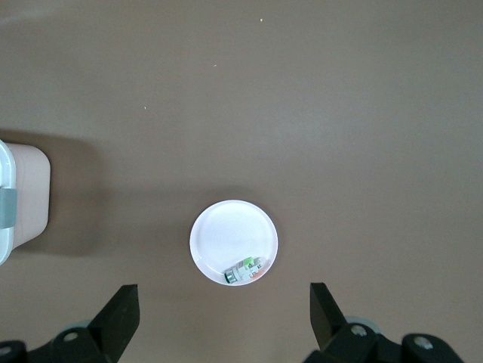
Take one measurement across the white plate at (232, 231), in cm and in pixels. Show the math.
True span ≈ 18.3 cm
Opposite edges: (190, 243), (277, 243)
Span in pixels = 277 − 190 = 87 px
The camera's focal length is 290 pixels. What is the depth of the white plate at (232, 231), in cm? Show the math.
Distance = focal length × true span ÷ span in pixels = 290 × 18.3 ÷ 87 = 61.0 cm
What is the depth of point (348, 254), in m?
0.625
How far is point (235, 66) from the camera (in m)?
0.590
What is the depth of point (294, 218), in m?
0.619
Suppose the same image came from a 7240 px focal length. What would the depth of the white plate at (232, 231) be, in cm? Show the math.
Distance = focal length × true span ÷ span in pixels = 7240 × 18.3 ÷ 87 = 1522.9 cm
